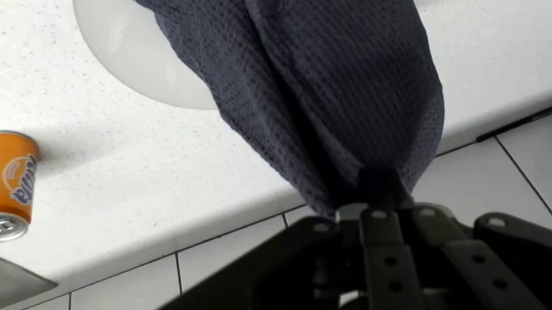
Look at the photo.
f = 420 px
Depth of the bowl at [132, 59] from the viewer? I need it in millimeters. 336mm
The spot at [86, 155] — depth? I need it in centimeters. 52.2cm
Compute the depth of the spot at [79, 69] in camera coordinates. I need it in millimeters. 426mm
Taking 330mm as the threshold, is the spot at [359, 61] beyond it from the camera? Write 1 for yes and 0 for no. 0
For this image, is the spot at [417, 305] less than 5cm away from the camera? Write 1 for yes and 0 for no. 0
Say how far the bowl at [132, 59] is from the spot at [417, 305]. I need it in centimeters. 31.0cm
